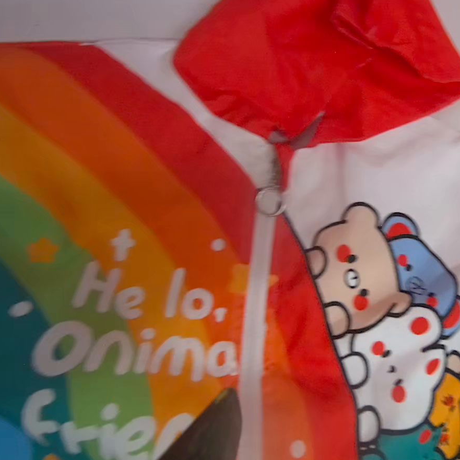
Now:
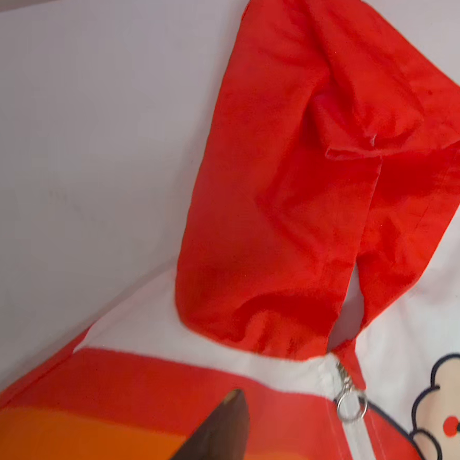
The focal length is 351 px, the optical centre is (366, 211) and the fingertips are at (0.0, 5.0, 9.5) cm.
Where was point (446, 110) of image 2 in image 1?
[438, 57]
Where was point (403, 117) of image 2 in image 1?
[402, 32]
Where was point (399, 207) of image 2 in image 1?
[372, 90]
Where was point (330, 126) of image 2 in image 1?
[345, 7]
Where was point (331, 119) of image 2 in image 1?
[348, 6]
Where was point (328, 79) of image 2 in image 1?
out of view
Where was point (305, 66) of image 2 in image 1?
out of view
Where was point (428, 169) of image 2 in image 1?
[406, 85]
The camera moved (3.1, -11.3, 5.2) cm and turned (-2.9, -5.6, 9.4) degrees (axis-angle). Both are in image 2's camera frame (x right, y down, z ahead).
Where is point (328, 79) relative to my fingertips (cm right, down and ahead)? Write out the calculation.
Match in image 1: out of view, so can't triangulate
Depth by eye ≈ 27.2 cm
Right of the camera ≈ -2.9 cm
Down from the camera ≈ -9.6 cm
Offset = (right, down, depth) - fingertips = (-2.9, -9.6, 27.2) - (0.0, 5.0, 9.5) = (-2.9, -14.6, 17.7) cm
Between the fingers? no
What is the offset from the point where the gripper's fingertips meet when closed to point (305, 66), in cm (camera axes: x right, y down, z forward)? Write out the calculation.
Match in image 1: out of view, so can't triangulate
Depth by eye ≈ 26.9 cm
Right of the camera ≈ -4.7 cm
Down from the camera ≈ -10.5 cm
Offset = (right, down, depth) - fingertips = (-4.7, -10.5, 26.9) - (0.0, 5.0, 9.5) = (-4.7, -15.5, 17.4) cm
Between the fingers? no
